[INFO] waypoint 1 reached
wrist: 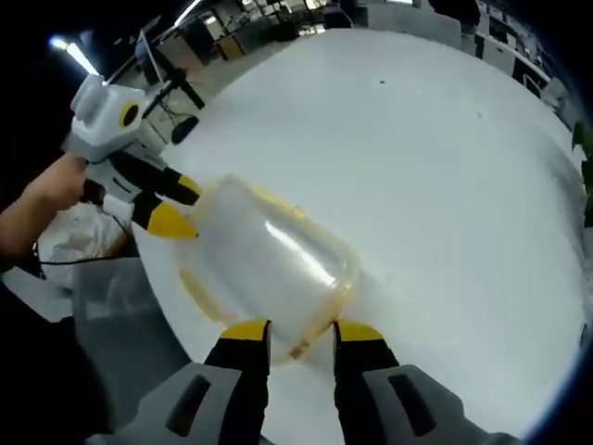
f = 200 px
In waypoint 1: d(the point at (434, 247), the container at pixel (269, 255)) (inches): 8
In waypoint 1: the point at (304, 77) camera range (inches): 15
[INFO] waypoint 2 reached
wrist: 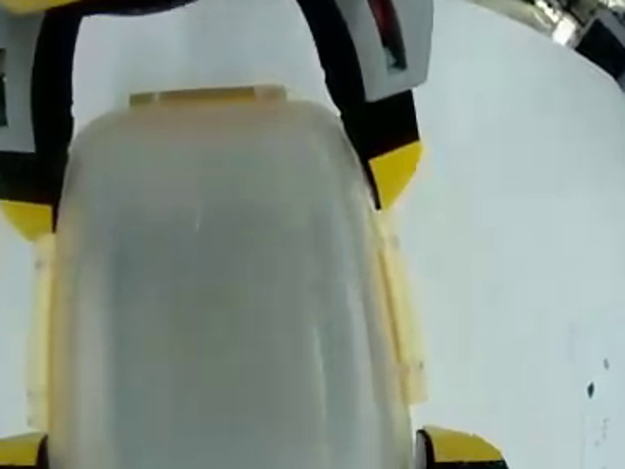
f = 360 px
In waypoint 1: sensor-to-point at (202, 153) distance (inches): 14
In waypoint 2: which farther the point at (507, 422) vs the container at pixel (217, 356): point at (507, 422)
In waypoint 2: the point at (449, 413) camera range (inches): 7
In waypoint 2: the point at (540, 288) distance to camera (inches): 9
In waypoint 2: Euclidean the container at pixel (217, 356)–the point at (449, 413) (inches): 5
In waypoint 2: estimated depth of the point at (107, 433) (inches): 3
